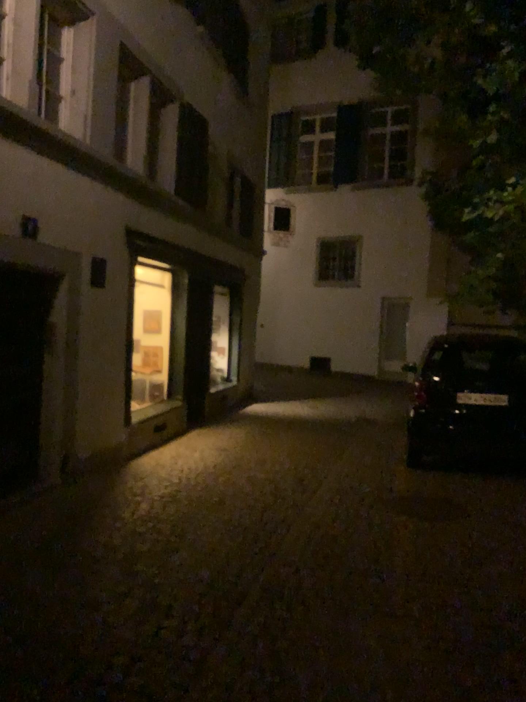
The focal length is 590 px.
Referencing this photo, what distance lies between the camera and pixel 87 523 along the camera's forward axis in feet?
14.3

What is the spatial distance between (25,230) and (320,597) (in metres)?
3.28

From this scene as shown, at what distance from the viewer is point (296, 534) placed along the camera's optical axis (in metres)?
4.48

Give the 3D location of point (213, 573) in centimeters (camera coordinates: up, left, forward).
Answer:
(-145, 30, 372)

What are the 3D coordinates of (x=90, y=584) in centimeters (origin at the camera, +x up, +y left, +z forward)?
(-140, 100, 344)

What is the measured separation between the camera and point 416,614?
3.26 metres

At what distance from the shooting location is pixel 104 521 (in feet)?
14.6

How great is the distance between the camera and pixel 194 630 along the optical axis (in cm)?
305

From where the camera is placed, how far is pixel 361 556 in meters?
4.07

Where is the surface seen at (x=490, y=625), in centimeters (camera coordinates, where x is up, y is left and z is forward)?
(-150, -122, 315)

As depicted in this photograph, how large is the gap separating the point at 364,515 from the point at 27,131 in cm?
403

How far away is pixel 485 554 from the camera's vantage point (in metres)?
4.12

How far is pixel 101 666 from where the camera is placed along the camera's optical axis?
2652 mm

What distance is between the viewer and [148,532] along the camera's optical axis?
431 cm
